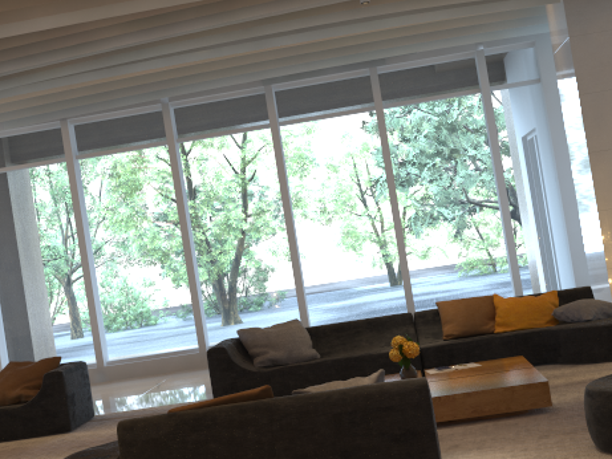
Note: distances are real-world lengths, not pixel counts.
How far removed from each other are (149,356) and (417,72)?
513 centimetres

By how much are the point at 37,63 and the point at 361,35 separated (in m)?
4.38

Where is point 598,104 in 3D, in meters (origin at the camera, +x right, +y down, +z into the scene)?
(3.09, -1.33, 12.57)

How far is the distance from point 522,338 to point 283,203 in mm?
5551

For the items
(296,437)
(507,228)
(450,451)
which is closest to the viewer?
(296,437)

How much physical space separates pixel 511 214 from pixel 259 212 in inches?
129

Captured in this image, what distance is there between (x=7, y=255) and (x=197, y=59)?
4823 millimetres

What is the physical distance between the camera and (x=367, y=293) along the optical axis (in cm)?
1540

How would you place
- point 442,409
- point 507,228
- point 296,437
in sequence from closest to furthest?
point 296,437
point 442,409
point 507,228

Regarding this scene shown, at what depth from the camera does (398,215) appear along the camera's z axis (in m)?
15.2

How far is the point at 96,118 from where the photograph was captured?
51.2 feet

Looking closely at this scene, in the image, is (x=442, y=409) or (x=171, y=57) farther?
(x=171, y=57)

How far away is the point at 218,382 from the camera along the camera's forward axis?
10.5 metres

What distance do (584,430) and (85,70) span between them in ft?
22.9

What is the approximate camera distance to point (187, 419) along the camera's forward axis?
6.19 meters

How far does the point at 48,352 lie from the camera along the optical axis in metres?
15.7

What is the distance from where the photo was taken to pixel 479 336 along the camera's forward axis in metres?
10.7

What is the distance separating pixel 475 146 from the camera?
50.2 ft

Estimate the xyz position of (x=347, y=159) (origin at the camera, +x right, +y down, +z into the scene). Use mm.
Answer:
(535, -913, 15425)

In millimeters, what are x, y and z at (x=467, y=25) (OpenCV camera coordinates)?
(1956, -2467, 14290)

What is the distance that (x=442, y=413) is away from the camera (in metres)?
7.91

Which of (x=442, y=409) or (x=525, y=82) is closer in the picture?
(x=442, y=409)

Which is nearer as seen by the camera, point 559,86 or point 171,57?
point 171,57
